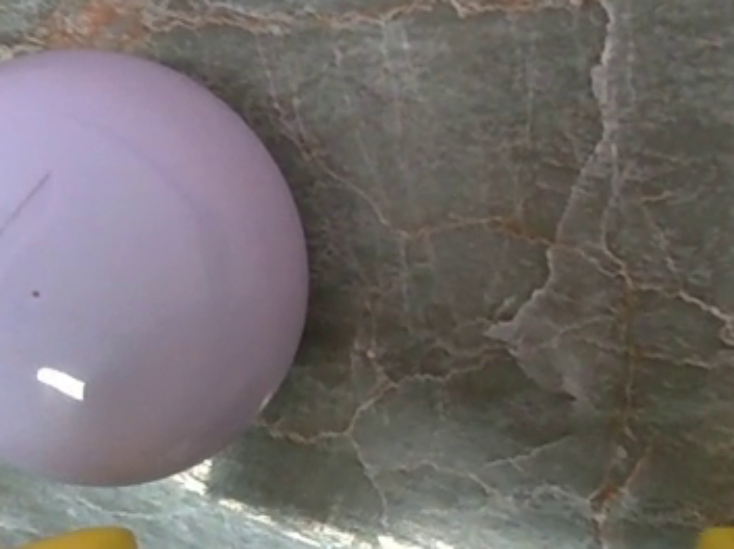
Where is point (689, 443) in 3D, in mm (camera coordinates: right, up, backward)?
(37, -20, -92)

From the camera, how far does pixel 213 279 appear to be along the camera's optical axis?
0.082 meters

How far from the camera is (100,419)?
0.088 m

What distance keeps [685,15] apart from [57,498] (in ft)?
0.337

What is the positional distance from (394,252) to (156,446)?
3.4cm

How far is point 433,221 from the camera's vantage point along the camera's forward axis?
0.095 m

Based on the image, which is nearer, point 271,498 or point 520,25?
point 520,25

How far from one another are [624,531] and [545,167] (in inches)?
1.75

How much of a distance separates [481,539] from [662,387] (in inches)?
1.17

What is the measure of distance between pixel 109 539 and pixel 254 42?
0.188ft

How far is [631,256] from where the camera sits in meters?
0.089

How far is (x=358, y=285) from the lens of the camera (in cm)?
9.9

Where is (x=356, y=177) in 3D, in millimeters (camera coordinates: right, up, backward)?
(-1, 11, -96)

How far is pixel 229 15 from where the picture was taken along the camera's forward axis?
0.096 meters

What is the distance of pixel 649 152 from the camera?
87 mm

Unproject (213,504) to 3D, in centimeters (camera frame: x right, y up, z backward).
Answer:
(-2.0, -3.1, -11.1)

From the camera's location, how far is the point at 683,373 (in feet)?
0.297

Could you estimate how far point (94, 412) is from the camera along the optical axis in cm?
8.8

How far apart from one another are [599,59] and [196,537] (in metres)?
0.081

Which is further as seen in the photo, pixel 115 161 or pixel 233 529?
pixel 233 529
